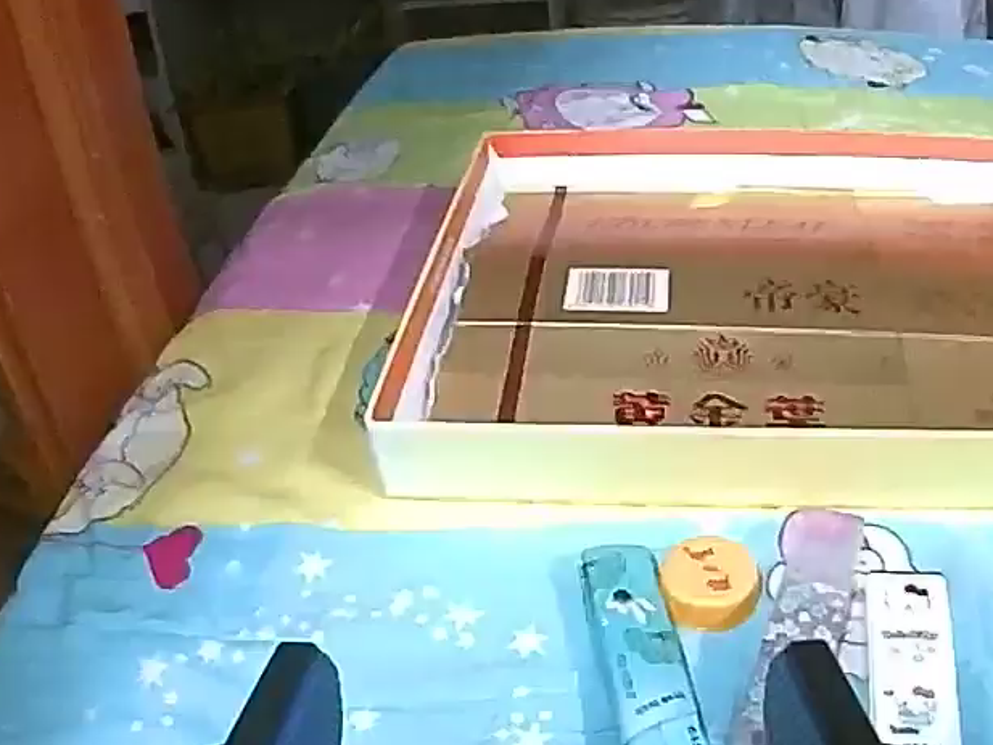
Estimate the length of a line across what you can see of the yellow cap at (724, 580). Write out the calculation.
Actual size ≈ 2.9 cm
Opposite edges: (663, 593), (758, 574)
Size in the image = √((758 - 663)² + (593 - 574)²) = 97 px
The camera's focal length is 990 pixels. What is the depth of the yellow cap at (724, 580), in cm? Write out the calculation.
Distance = focal length × actual size / size in the image = 990 × 2.9 / 97 = 29.6 cm
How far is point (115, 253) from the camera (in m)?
0.382
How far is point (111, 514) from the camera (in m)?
0.333
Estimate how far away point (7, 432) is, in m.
0.327
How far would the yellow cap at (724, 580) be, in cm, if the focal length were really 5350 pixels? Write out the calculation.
Distance = focal length × actual size / size in the image = 5350 × 2.9 / 97 = 159.9 cm
